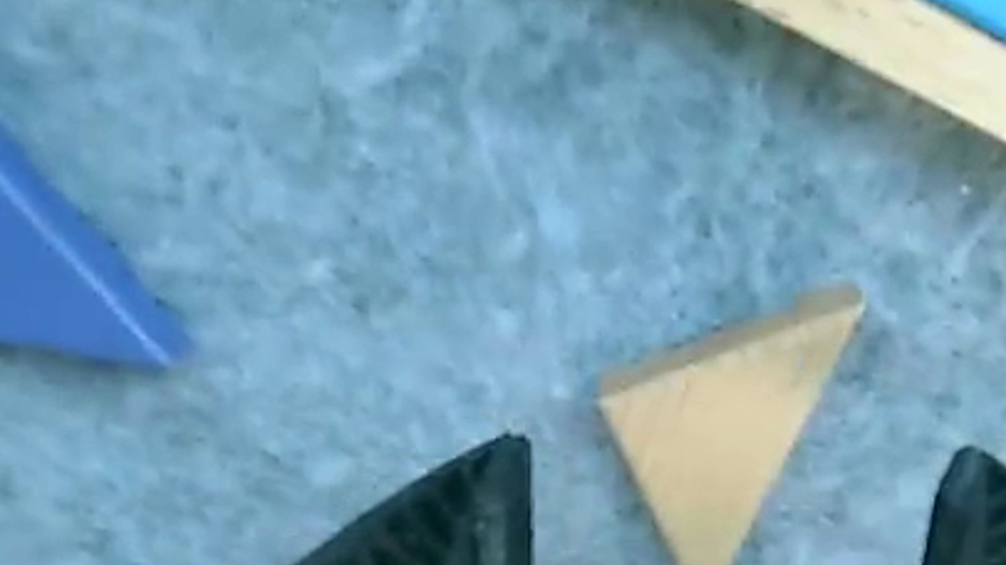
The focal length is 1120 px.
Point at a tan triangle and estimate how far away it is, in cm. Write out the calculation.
Location: (709, 415)
Edges: (628, 370), (788, 453)
Size in pixels = √((788 − 628)² + (453 − 370)²) = 180 px
Real size ≈ 2.3 cm
Distance = focal length × real size ÷ size in pixels = 1120 × 2.3 ÷ 180 = 14.3 cm
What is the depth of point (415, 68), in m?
0.135
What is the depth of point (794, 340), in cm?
13.4
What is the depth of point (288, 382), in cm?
14.8
